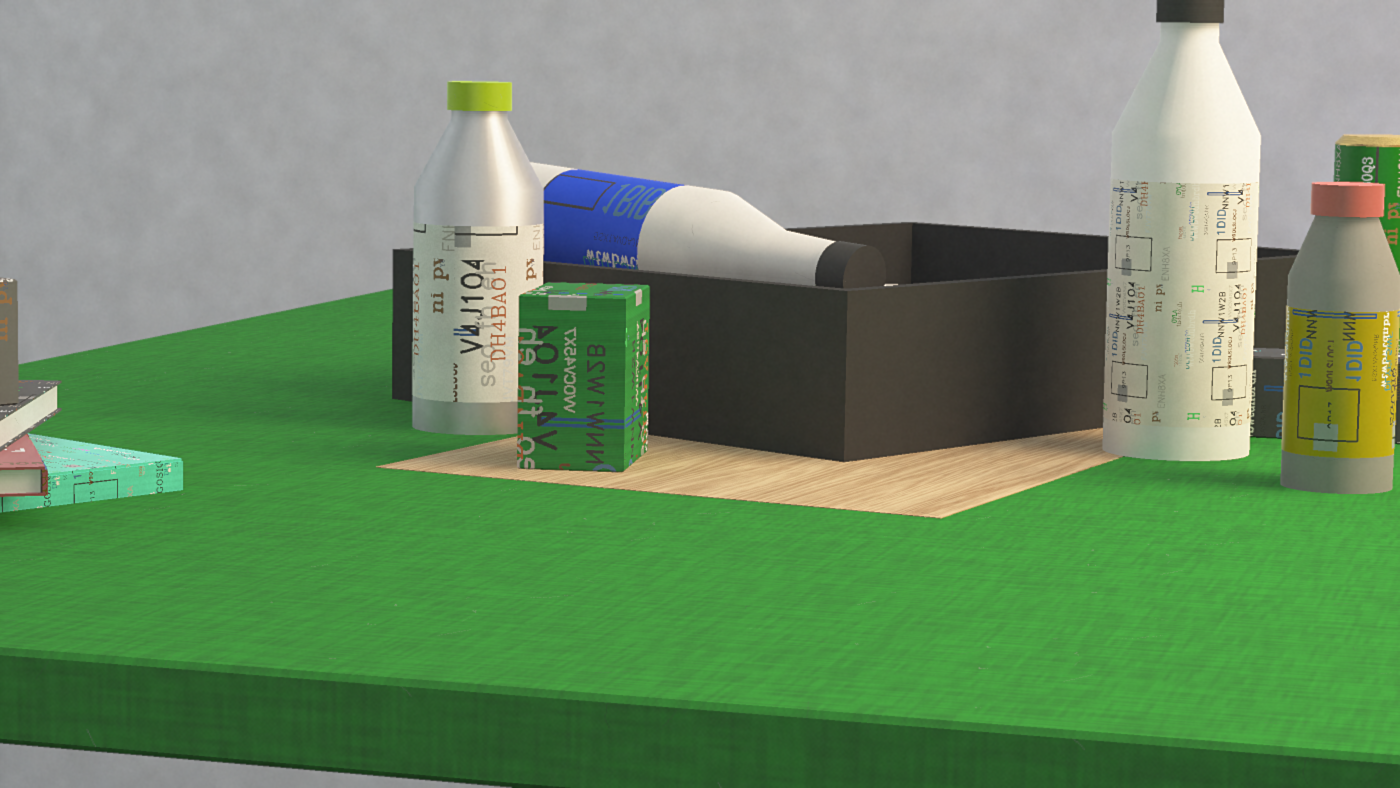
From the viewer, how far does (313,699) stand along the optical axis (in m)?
0.942

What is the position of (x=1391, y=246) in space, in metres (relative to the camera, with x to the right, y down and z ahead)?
(0.371, -0.079, 1.731)

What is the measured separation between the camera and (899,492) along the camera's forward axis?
1.318 metres

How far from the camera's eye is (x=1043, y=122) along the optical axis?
154.45 inches

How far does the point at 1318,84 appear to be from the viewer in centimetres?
379.5

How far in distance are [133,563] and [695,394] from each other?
15.71 inches

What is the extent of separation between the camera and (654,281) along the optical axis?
1.478 meters

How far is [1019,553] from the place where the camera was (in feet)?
3.850

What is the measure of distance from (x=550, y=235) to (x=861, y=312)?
8.53 inches

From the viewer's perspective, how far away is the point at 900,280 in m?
1.875

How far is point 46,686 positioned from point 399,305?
65.1cm

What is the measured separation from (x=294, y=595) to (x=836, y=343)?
1.311 feet

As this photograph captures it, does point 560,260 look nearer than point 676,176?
Yes

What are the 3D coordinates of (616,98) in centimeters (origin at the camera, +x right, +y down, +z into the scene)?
(-10.7, -37.9, 412.9)

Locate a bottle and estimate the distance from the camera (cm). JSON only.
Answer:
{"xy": [1182, 251], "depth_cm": 141.8}

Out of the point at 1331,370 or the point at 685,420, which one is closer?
the point at 1331,370

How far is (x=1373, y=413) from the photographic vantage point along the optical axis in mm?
1335

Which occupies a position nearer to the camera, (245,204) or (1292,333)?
(1292,333)
